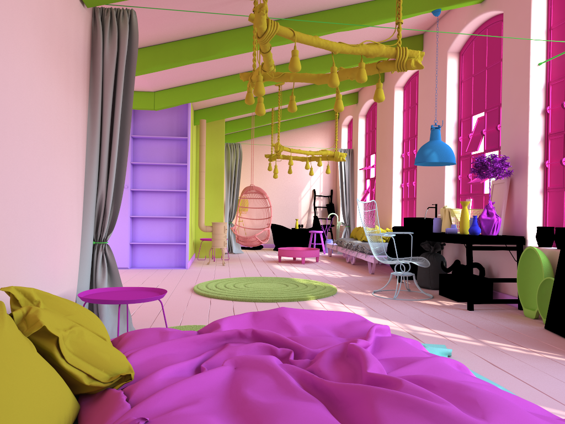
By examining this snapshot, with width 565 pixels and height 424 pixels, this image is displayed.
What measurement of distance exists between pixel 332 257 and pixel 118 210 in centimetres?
787

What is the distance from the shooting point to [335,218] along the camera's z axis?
14.6m

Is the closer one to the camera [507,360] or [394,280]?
[507,360]

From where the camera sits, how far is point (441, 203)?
298 inches

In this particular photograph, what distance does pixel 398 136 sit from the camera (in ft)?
32.1

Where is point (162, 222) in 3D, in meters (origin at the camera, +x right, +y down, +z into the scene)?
(-2.18, 0.08, 8.87)

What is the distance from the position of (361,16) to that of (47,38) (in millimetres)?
4138

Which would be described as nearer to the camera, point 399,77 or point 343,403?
point 343,403

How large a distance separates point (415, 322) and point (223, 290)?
2433 millimetres

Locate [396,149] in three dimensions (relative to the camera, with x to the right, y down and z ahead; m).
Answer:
(2.28, -1.36, 9.78)

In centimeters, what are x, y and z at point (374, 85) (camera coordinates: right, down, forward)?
(207, -299, 1105)

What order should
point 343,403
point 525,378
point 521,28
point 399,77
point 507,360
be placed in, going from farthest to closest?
point 399,77
point 521,28
point 507,360
point 525,378
point 343,403

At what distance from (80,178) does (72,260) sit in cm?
67

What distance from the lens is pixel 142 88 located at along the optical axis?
7.59 metres

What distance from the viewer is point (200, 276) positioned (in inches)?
307

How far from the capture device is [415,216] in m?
9.15

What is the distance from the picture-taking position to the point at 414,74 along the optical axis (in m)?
9.26

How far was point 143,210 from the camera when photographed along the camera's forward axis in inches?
348

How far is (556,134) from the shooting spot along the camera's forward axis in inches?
208

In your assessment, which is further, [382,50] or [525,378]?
[382,50]

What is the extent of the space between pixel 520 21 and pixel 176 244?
6.32m

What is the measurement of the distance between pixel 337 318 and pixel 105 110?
2647 millimetres

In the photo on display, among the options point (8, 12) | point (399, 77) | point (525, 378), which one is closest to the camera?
point (8, 12)
